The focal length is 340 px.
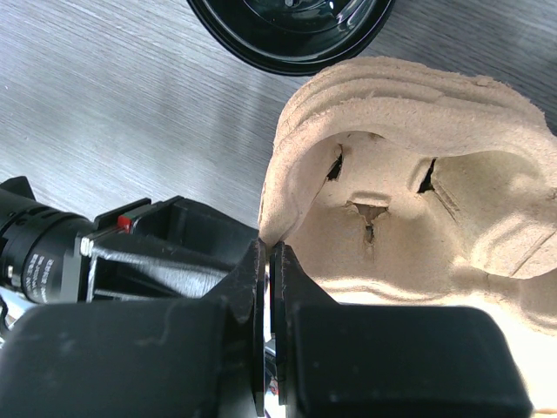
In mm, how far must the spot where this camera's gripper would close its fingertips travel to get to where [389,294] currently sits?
59

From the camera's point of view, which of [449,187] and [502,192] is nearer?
[502,192]

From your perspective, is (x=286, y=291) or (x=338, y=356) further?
(x=286, y=291)

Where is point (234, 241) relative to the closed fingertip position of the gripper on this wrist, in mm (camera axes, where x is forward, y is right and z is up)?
(67, -26, -3)

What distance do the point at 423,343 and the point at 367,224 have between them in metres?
0.148

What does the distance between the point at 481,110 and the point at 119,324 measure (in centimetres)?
11.4

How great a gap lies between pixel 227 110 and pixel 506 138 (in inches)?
7.08

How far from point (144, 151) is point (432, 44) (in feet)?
0.783

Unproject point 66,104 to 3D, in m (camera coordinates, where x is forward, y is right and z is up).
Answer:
(0.301, -0.190, 0.093)

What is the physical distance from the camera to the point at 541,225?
12.1 centimetres

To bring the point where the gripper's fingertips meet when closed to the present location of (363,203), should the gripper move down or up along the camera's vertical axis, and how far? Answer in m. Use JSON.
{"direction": "up", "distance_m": 0.021}

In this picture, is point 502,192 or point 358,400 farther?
point 502,192

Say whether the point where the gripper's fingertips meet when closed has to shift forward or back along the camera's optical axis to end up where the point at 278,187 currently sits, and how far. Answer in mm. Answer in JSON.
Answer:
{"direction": "back", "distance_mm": 24}

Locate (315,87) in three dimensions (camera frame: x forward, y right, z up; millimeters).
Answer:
(125, 13, 45)

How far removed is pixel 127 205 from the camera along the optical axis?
20.0 centimetres

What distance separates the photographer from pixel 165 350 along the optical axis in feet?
0.104

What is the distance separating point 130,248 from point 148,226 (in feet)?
0.130

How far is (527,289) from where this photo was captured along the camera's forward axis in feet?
0.487

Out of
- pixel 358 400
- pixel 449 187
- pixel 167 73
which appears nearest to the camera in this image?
pixel 358 400

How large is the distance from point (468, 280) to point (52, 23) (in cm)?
32.1

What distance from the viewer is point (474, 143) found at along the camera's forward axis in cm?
10.9

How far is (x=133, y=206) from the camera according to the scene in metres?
0.203

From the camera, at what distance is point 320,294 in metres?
0.089

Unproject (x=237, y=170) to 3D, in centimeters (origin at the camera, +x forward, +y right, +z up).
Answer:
(27.4, -3.4, 3.1)

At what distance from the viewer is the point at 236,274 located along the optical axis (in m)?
0.101

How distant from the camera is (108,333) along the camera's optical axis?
0.033 m

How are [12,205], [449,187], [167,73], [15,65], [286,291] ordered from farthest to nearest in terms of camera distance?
[15,65] → [167,73] → [12,205] → [449,187] → [286,291]
